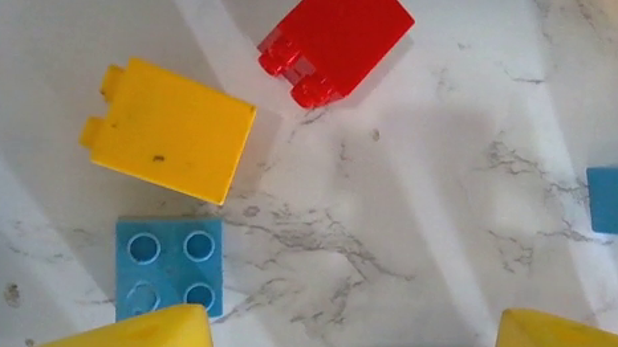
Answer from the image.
One statement says the studded blue brick @ <167, 257> is right of the image centre; another says it is left. Which should be rejected, the second or the first?
(A) the second
(B) the first
B
I want a half-size crop that excludes the studded blue brick @ <167, 257>. Which half do I discard, right or left?
(A) right
(B) left
B
